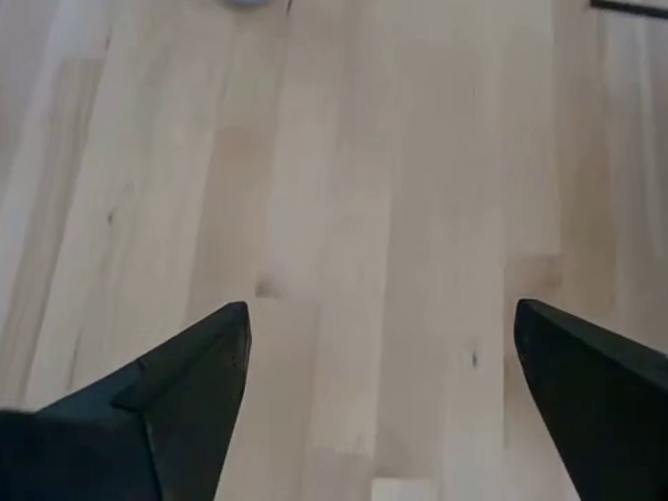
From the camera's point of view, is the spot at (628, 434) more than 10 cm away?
No

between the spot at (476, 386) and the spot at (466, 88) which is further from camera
The spot at (466, 88)

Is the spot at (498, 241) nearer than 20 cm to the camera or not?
No

